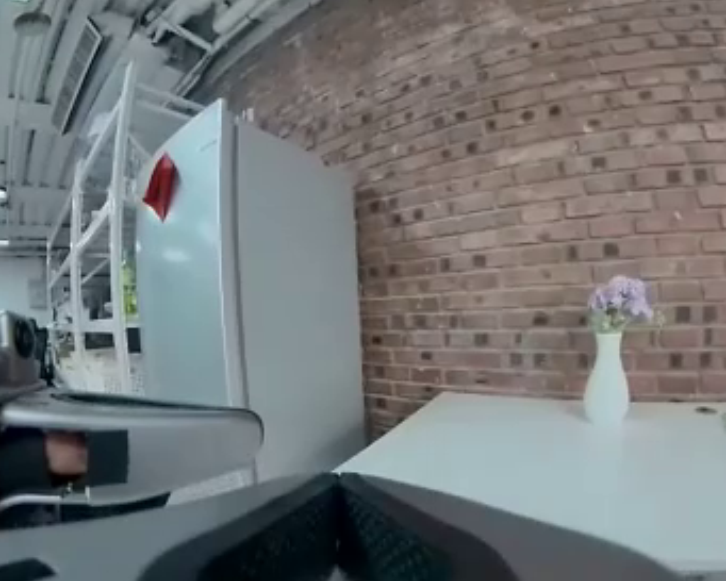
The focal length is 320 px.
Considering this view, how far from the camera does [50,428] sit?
0.071 metres

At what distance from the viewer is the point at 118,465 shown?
8.4 cm

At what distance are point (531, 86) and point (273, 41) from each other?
4.555 feet

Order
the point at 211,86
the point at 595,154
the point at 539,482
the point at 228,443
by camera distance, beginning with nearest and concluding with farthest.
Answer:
the point at 228,443 < the point at 539,482 < the point at 595,154 < the point at 211,86

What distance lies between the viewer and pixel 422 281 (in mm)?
1041

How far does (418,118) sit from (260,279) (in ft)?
2.554

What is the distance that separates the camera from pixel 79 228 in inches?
60.74

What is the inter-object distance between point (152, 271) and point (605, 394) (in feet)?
3.949

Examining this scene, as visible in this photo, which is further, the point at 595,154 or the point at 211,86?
the point at 211,86

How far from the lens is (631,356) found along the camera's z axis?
707 millimetres

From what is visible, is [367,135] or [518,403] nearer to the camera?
[518,403]

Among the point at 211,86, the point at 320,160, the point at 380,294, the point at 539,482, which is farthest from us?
the point at 211,86

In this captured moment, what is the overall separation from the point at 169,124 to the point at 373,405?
1.424 metres

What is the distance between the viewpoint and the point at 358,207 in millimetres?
1187

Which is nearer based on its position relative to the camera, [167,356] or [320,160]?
[167,356]

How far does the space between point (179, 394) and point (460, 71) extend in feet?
4.289

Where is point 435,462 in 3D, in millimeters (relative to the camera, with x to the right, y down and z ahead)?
(134, 309, 530)

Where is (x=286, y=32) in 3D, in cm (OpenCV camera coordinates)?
(-38.2, -136.2, 144.9)

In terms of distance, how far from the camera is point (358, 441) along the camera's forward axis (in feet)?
3.436

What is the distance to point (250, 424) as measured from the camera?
13.1 centimetres

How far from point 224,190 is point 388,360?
75.2 centimetres

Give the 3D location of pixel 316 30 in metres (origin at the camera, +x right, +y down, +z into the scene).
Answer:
(-0.207, -1.247, 1.331)

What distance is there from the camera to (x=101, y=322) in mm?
1023
